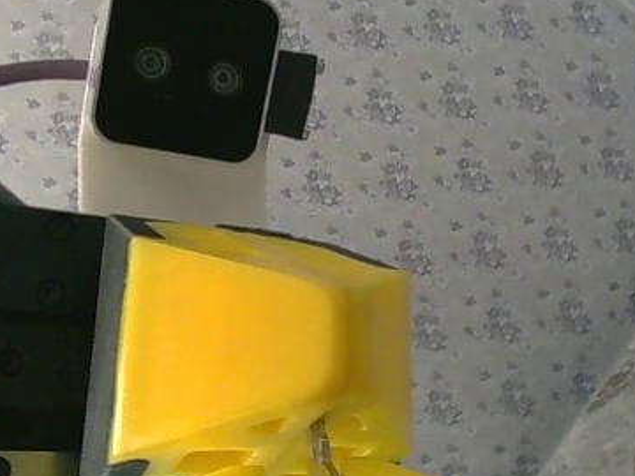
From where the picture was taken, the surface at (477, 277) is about 77.8 centimeters away.
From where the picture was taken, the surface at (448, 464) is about 77.4 centimeters away.
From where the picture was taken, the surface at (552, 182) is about 78.8 centimeters away.
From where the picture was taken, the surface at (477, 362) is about 77.8 centimeters away.
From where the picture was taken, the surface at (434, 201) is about 77.1 centimeters away.
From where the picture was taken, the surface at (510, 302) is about 78.3 centimeters away.
